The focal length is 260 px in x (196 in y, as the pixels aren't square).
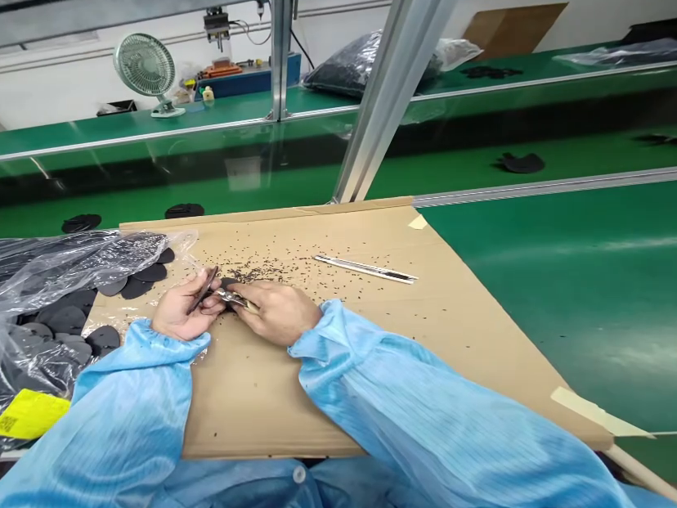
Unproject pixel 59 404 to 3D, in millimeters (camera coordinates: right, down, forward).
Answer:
(-289, 228, 195)

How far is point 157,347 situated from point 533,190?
688 mm

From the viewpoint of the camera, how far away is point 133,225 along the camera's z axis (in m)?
0.395

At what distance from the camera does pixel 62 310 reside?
0.256 meters

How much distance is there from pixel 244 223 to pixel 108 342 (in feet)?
1.109

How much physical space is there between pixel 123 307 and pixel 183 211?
11.29 inches

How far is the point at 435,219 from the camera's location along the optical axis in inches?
21.47

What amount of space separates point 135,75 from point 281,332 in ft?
3.849

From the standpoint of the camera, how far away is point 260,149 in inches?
58.00

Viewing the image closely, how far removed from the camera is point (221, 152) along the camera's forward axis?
123.8 centimetres

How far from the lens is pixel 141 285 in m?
0.333

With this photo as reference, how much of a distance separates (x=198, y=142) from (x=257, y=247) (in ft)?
3.576

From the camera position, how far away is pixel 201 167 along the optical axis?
1225mm

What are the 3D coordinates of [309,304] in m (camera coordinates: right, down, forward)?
(-0.031, 0.075, 0.306)

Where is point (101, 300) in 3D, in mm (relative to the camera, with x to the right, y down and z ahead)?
(-344, 102, 296)

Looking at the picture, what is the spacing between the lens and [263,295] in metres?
0.281

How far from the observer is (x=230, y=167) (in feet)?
4.081
